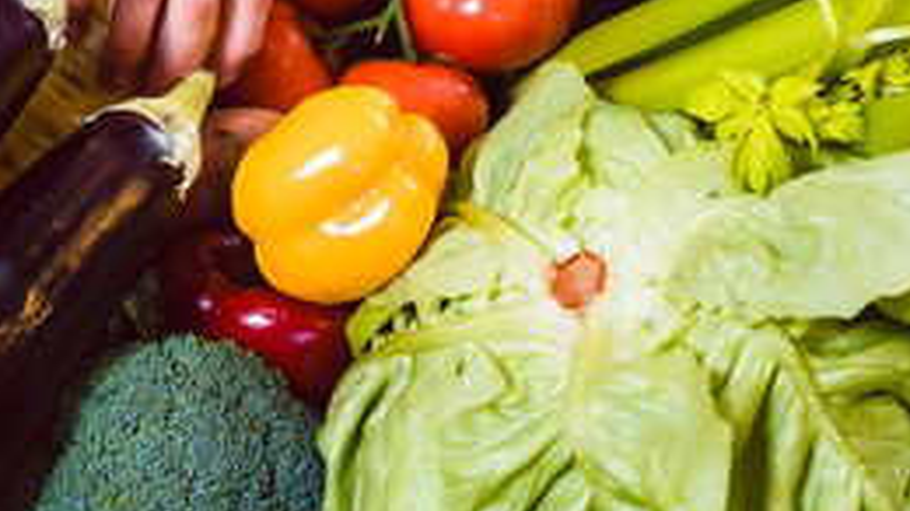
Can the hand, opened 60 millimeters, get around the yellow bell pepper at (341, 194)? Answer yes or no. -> no
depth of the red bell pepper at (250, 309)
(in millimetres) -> about 788 millimeters
